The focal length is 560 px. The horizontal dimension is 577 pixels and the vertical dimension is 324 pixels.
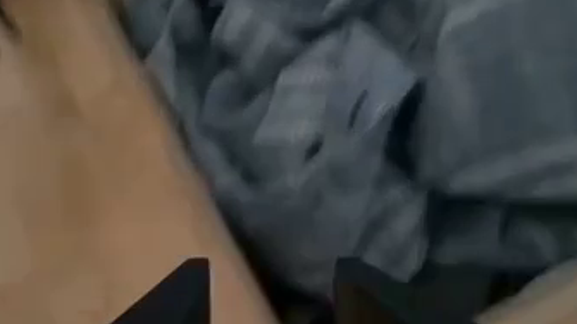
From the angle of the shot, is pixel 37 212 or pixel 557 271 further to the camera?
pixel 37 212

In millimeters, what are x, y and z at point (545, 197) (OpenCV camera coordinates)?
(110, 16, 257)

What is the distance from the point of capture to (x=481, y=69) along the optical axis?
0.26 metres

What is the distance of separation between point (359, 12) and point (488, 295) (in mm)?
153

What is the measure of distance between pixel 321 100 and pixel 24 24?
46.5 cm

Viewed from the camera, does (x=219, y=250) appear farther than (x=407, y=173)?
Yes

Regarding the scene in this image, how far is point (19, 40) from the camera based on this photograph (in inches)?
22.87

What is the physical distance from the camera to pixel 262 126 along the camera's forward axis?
0.892 ft

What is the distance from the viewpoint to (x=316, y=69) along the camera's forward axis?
0.27m

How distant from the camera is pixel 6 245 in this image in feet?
1.49

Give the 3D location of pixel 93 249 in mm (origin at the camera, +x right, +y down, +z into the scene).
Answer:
(-160, 71, 443)

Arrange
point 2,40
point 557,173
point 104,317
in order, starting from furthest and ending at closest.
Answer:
point 2,40 > point 104,317 > point 557,173

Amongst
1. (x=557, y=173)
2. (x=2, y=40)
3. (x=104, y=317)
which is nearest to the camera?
(x=557, y=173)

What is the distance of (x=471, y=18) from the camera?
10.39 inches

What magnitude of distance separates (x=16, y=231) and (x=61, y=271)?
63mm

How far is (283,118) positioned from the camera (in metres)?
0.27

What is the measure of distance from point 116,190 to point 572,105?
1.141ft

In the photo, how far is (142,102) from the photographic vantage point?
517 millimetres

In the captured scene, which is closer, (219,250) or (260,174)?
(260,174)

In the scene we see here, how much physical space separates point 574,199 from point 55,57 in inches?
19.31

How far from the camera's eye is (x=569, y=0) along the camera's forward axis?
26.5cm

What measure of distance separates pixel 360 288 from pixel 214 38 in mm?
242

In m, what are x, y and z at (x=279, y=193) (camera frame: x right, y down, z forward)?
(-0.005, 0.015, 0.255)
